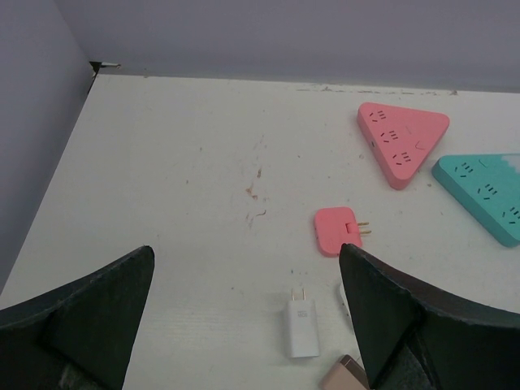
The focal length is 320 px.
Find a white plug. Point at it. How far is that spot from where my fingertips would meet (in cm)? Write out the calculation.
Where the fingertips would meet: pixel (247, 250), depth: about 14.8 cm
White plug: pixel (302, 340), depth: about 31.6 cm
Ahead = object depth - fingertip depth = 31.6 - 14.8 = 16.8 cm
Right of the fingertips: about 4.6 cm
Down from the fingertips: about 11.9 cm
Total distance = sqrt(ahead^2 + right^2 + down^2) = sqrt(16.8^2 + 4.6^2 + 11.9^2) = 21.1 cm
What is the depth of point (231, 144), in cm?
50.1
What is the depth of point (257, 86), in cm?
56.5
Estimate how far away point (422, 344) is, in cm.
7.4
